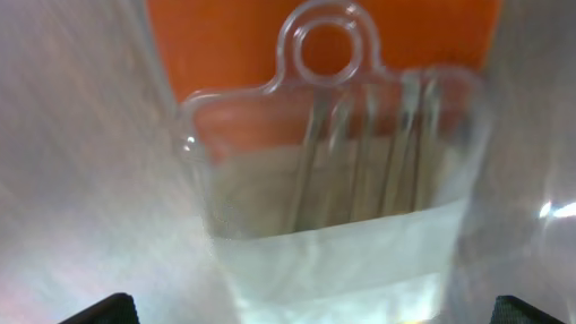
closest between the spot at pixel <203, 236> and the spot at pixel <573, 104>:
The spot at pixel <573, 104>
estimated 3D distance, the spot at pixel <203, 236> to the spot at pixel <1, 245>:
4.6in
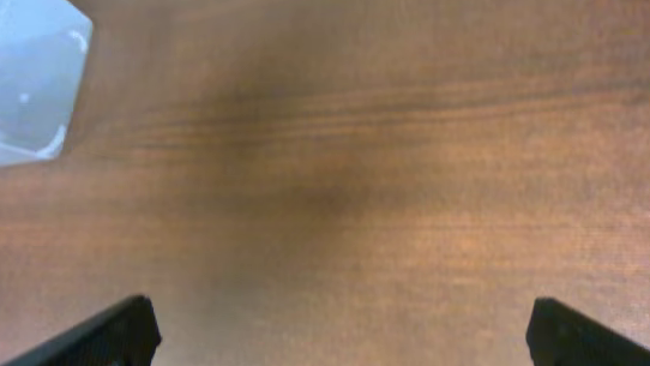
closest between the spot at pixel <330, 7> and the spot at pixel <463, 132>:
The spot at pixel <463, 132>
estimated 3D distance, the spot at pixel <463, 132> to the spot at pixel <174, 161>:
9.2in
